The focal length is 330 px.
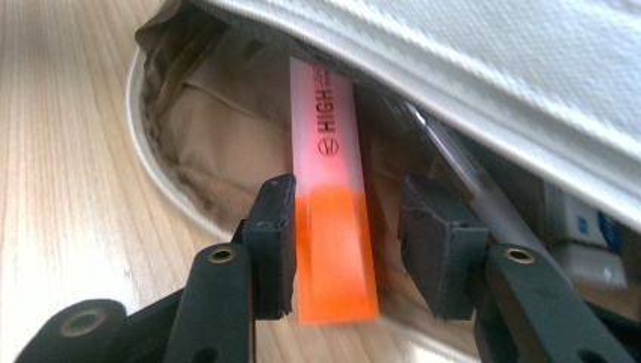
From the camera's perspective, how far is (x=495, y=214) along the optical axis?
0.369 ft

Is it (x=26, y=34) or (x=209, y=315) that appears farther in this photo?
(x=26, y=34)

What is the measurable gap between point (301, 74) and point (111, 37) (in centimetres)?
12.5

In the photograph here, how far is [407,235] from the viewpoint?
0.088 metres

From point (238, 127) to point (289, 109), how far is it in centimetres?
2.2

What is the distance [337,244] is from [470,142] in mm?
75

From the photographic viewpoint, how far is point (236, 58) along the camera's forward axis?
14.0cm

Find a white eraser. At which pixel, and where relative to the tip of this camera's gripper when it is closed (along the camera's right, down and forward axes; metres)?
[587, 233], offset (0.081, 0.011, -0.003)

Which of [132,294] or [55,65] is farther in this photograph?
[55,65]

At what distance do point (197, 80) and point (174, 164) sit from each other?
3.7 cm

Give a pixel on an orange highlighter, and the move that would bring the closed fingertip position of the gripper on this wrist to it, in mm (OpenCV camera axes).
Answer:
(328, 188), offset (-6, -4, -20)

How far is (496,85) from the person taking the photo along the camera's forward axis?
0.061 metres

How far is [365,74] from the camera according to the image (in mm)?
76

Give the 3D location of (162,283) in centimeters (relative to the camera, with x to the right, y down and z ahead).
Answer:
(-5.8, 3.8, 12.0)

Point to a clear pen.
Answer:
[467, 182]

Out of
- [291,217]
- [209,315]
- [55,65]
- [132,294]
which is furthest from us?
[55,65]

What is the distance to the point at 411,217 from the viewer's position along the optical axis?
0.280 feet

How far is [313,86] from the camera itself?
106 millimetres

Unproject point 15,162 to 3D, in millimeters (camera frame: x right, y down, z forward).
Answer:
(-130, -8, 139)

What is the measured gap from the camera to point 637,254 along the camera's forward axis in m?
0.112
